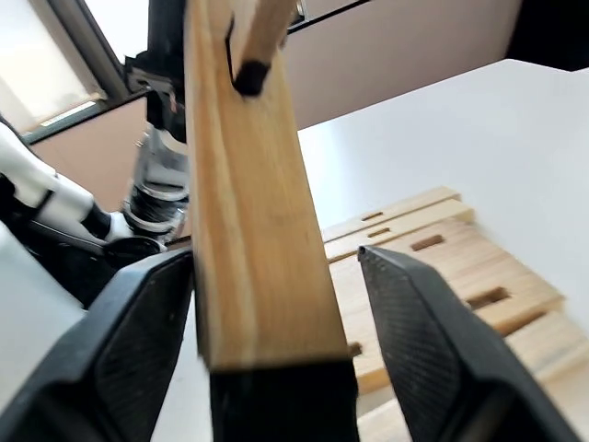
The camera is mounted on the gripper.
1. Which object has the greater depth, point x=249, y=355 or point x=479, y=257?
point x=479, y=257
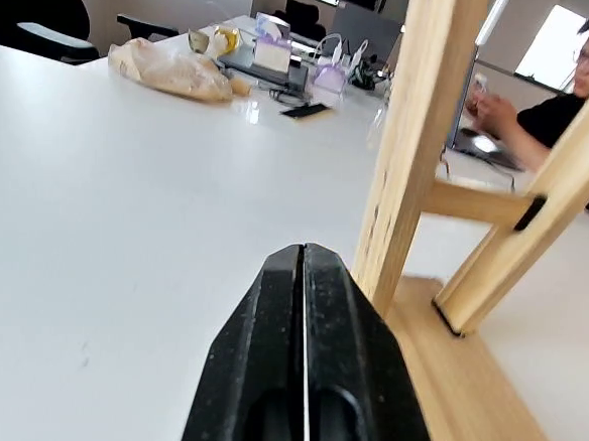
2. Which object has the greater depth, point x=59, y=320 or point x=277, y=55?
point x=277, y=55
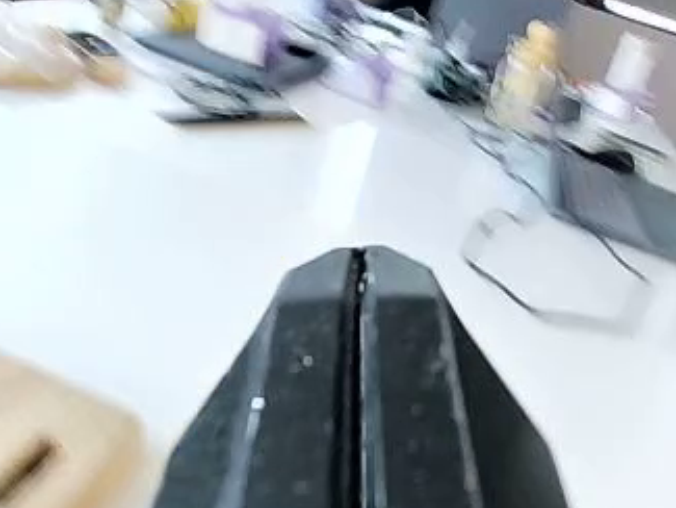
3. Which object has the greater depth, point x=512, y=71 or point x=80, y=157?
point x=512, y=71
